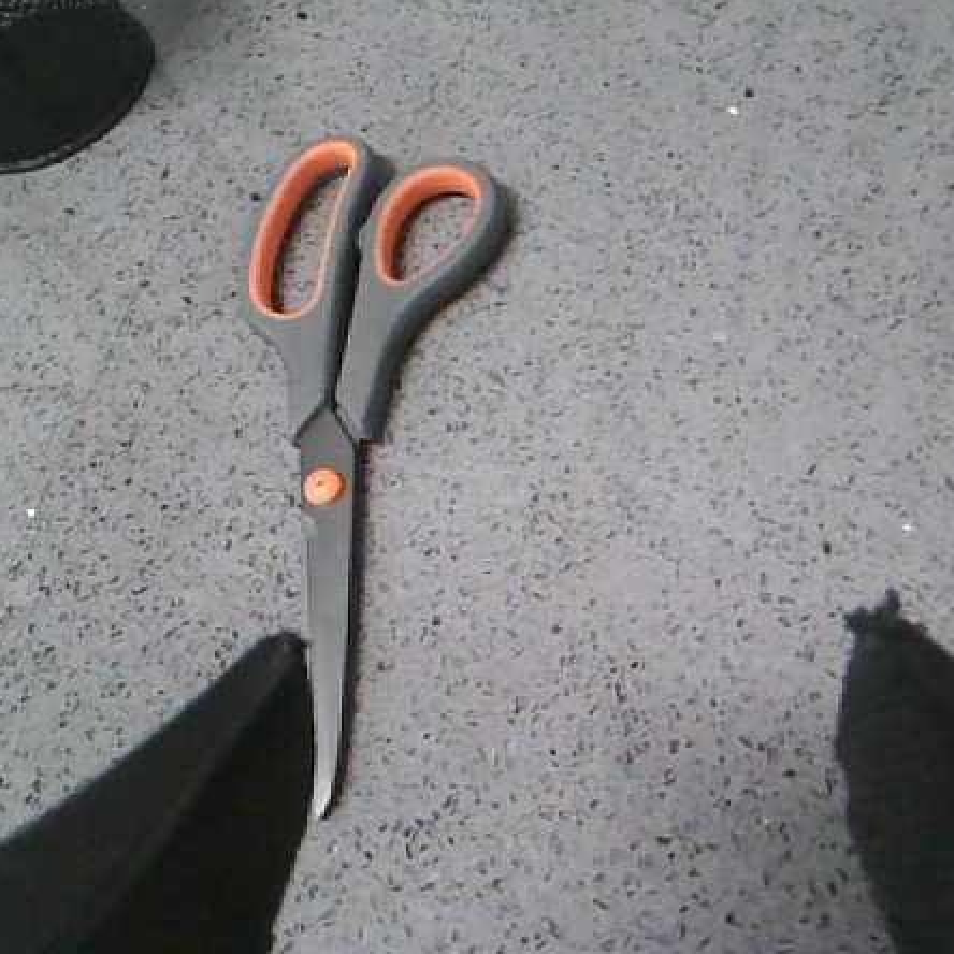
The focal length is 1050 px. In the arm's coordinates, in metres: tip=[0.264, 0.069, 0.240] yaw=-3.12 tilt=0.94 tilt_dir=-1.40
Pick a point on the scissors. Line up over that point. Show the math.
Scissors: pixel (344, 342)
Spot straight below the gripper: (715, 878)
Gap right in the picture ≈ -0.089 m
Gap up in the picture ≈ 0.144 m
Picture right, in the arm's axes = (cos(yaw), sin(yaw)) = (cos(-3.12), sin(-3.12)) = (-1.000, -0.022)
Picture up, in the arm's axes = (-sin(yaw), cos(yaw)) = (0.022, -1.000)
Move = gap right × picture right + gap up × picture up = -0.089 × (-1.000, -0.022) + 0.144 × (0.022, -1.000) = (0.092, -0.142) m
Target = tip + move = (0.264, 0.069) + (0.092, -0.142) = (0.356, -0.073) m
Length of the move = √(0.092² + (-0.142)²) = 0.169 m
Lined up to begin with (within 0.02 m)? 0.169 ≥ 0.02, so no
